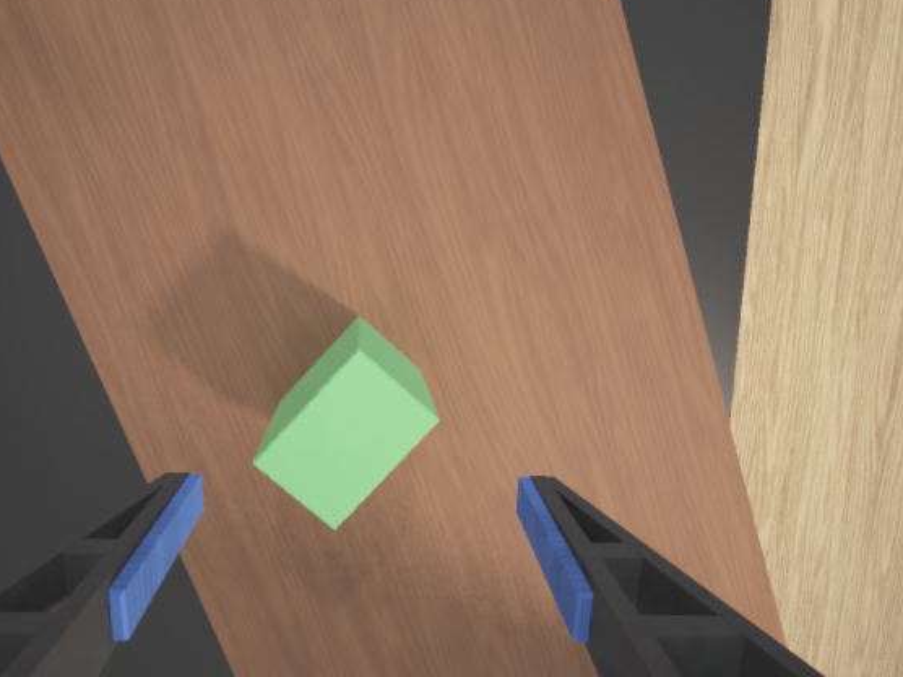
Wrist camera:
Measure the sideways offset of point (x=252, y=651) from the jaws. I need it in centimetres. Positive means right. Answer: -6.3
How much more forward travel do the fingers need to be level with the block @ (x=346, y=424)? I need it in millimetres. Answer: 74
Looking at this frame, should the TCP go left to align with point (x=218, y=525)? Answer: yes
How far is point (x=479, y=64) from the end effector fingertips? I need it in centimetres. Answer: 19.5
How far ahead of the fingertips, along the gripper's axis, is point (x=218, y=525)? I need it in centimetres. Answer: 13.1
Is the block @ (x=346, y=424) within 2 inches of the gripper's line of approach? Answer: yes
